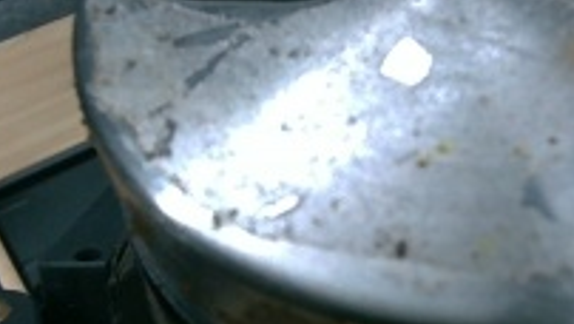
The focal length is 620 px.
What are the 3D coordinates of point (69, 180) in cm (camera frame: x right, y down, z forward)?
(-10.8, 1.0, 31.8)

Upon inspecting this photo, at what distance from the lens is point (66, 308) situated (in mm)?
80

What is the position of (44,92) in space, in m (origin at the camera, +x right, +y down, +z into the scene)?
(-0.142, -0.041, 0.379)

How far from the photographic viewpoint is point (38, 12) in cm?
186.5

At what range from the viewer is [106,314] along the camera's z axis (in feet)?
0.258

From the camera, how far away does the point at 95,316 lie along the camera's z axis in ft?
0.260

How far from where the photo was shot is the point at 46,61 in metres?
0.401

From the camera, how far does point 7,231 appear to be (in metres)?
0.295

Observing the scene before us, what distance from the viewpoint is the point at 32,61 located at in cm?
40.1

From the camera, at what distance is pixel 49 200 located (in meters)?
0.308

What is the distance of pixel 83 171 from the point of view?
32.1 cm

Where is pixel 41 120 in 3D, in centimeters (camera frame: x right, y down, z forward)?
(-13.7, -2.3, 36.0)
